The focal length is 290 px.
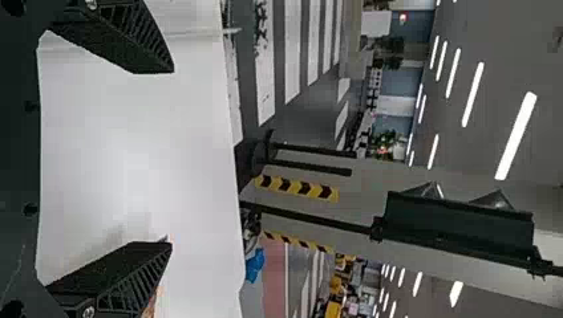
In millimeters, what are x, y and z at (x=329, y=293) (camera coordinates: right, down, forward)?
(1607, 4540, 9548)

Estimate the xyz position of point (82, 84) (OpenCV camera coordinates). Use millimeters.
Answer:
(-231, -86, 332)

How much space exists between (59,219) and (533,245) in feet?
6.48

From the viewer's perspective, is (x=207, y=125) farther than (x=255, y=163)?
No

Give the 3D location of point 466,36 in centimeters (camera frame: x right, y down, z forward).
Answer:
(442.0, -290.7, 681.4)

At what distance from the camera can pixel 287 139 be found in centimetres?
354.4

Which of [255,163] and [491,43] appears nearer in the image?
[255,163]

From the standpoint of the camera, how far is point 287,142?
355.5cm

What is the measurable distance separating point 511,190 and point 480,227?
1.40 m

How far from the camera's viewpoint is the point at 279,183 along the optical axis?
8.729 ft

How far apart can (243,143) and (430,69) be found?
11297 millimetres

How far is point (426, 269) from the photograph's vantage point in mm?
2487

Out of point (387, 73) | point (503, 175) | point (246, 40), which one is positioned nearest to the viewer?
point (246, 40)

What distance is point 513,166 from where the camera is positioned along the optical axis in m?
3.47

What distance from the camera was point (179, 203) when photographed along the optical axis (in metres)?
0.54

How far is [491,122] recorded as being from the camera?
175.09 inches

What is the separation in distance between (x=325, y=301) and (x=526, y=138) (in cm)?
750.2

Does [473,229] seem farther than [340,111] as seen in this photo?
No

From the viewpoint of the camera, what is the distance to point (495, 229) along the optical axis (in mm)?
1506

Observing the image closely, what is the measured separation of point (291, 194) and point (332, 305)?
23.356 feet

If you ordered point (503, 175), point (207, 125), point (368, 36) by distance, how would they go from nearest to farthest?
point (207, 125)
point (503, 175)
point (368, 36)

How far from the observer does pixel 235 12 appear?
2.01 meters

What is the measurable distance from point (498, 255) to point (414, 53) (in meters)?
14.06
